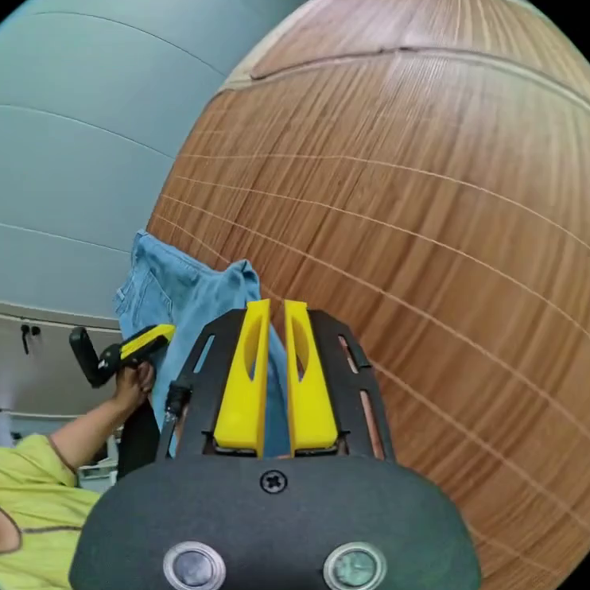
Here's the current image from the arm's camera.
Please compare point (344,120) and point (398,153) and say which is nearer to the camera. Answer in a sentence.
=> Point (398,153) is nearer the lens.
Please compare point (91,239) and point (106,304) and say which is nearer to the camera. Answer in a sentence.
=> Point (91,239) is nearer the lens.
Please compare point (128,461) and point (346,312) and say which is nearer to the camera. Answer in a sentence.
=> Point (346,312) is nearer the lens.
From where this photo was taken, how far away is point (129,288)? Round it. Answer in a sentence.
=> The depth is 47 cm.
